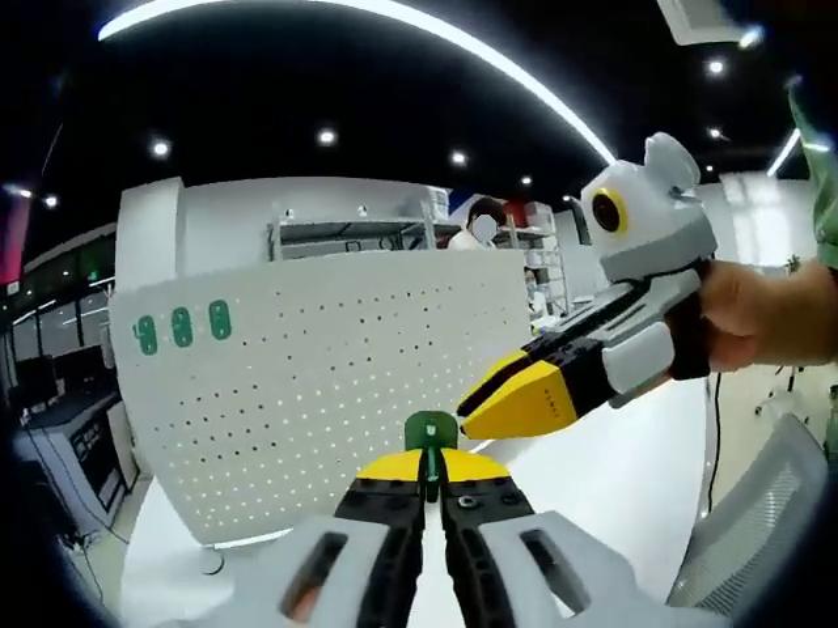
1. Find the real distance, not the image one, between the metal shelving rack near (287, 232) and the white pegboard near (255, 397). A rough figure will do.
About 2.22 m
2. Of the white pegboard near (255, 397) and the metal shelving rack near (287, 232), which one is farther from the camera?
The metal shelving rack
